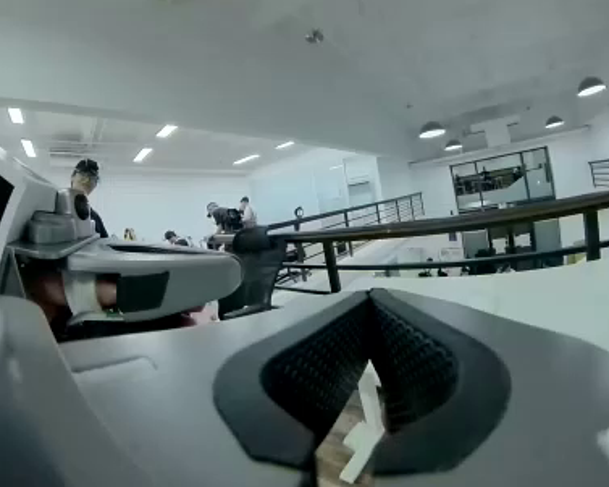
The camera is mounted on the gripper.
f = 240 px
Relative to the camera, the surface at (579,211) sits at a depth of 63cm.
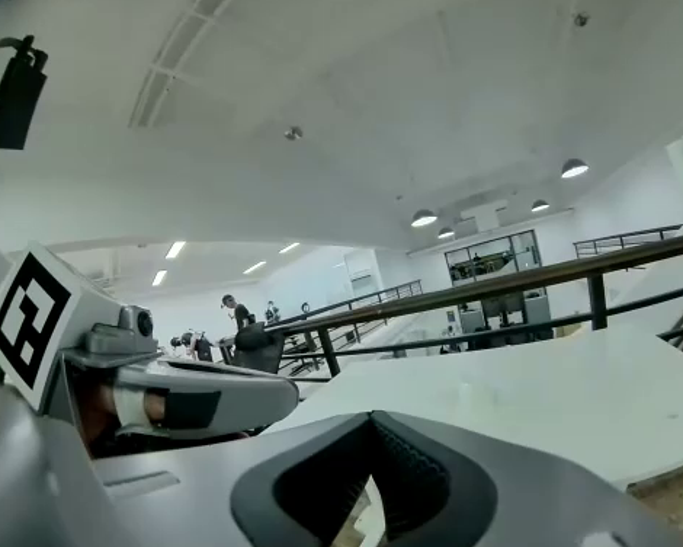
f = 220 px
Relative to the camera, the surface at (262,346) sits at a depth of 151cm.
